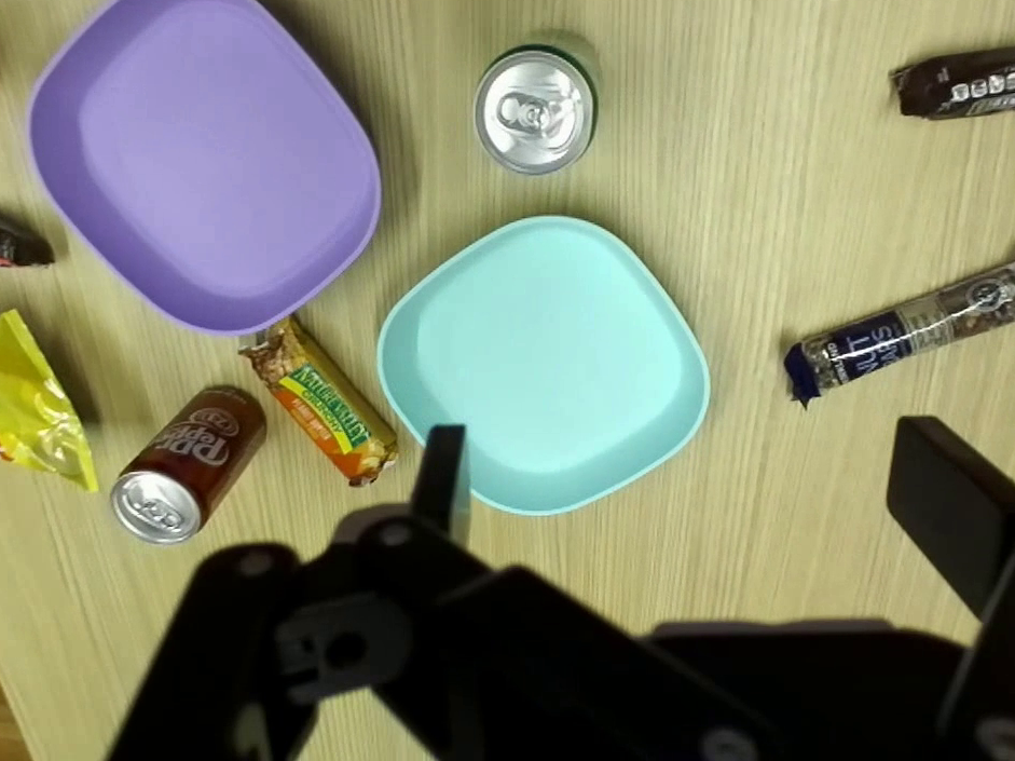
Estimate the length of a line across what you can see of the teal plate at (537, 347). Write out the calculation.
Actual size ≈ 18.7 cm
Opposite edges: (463, 250), (621, 487)
Size in the image = √((621 - 463)² + (487 - 250)²) = 285 px
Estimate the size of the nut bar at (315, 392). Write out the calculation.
Actual size ≈ 11.9 cm
Opposite edges: (264, 332), (381, 469)
Size in the image = √((381 - 264)² + (469 - 332)²) = 180 px
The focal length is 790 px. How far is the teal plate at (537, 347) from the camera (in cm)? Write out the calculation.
Distance = focal length × actual size / size in the image = 790 × 18.7 / 285 = 51.8 cm
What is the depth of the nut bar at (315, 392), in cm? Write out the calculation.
Distance = focal length × actual size / size in the image = 790 × 11.9 / 180 = 52.2 cm
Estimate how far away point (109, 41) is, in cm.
43.6
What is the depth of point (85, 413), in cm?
56.4
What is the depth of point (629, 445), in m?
0.53
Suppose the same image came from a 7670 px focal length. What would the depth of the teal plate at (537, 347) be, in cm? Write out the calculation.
Distance = focal length × actual size / size in the image = 7670 × 18.7 / 285 = 503.3 cm
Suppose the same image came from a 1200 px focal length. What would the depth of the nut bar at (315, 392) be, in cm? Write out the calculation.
Distance = focal length × actual size / size in the image = 1200 × 11.9 / 180 = 79.3 cm
